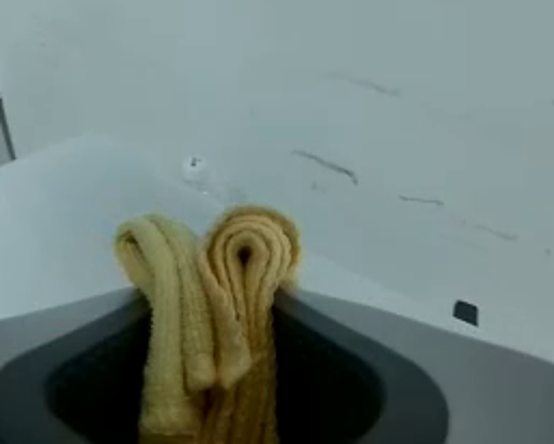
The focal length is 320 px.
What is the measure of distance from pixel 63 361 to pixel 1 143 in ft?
4.516

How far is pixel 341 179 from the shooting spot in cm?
34.9

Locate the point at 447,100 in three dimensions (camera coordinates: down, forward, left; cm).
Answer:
(-9.6, 25.5, -14.9)

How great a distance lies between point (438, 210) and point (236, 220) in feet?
0.895

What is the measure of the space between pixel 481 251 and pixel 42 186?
423mm

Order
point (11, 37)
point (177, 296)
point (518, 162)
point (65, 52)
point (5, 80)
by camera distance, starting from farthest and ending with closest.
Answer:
point (5, 80) > point (11, 37) > point (65, 52) > point (518, 162) > point (177, 296)

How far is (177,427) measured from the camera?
79 millimetres

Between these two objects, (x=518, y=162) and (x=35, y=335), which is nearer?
(x=35, y=335)

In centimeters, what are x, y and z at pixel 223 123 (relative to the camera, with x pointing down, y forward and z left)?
(-12.2, 39.0, 6.7)

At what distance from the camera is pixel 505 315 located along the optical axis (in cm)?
33.3

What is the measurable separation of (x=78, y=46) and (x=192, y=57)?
31.0 cm

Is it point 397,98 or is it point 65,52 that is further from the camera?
point 65,52

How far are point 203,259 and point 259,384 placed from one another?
41mm

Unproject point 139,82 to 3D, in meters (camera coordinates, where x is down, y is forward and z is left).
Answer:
(-0.207, 0.433, 0.210)

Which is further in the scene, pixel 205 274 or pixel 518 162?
pixel 518 162

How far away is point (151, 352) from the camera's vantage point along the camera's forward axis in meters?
0.085

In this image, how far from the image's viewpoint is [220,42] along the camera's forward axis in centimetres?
32.8

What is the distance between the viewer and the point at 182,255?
0.291 feet

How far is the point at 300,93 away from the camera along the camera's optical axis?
1.040 ft

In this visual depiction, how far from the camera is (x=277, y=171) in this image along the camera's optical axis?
1.266 feet

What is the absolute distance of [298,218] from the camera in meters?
0.407

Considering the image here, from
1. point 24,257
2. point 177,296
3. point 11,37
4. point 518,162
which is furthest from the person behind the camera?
point 11,37

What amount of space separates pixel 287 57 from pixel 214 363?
11.70 inches
